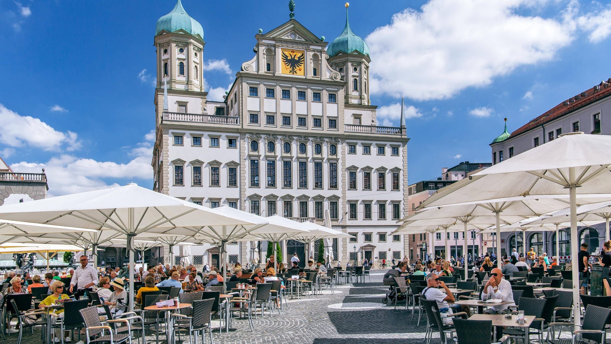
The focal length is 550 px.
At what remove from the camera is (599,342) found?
22.7 feet

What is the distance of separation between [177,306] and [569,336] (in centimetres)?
726

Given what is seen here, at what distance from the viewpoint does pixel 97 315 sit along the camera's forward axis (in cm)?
847

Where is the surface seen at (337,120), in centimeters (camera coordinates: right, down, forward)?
(317, -501, 5375)

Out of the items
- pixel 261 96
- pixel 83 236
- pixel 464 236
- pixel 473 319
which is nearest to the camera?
pixel 473 319

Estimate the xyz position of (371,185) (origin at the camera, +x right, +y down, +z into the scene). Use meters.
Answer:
(6.58, 1.32, 54.62)

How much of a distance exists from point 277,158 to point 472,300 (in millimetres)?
42151

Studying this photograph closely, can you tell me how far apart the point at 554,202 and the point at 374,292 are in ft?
32.3

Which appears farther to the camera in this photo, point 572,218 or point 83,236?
point 83,236

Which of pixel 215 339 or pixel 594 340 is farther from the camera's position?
pixel 215 339

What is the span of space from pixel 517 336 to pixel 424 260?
6693 cm

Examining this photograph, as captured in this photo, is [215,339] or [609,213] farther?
[609,213]

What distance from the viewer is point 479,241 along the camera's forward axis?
79.5 m

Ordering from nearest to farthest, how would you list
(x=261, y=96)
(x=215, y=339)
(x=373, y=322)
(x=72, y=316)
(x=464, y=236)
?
1. (x=72, y=316)
2. (x=215, y=339)
3. (x=373, y=322)
4. (x=464, y=236)
5. (x=261, y=96)

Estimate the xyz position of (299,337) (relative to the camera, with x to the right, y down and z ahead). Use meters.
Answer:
(-0.12, 3.28, 10.86)

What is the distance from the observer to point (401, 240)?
54.8 meters

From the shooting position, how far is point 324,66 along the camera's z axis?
54281mm

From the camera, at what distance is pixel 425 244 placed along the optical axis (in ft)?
240

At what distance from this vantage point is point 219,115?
50.8 metres

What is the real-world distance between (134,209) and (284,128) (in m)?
41.0

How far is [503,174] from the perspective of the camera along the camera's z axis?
884cm

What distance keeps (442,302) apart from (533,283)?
700cm

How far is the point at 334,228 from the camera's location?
177ft
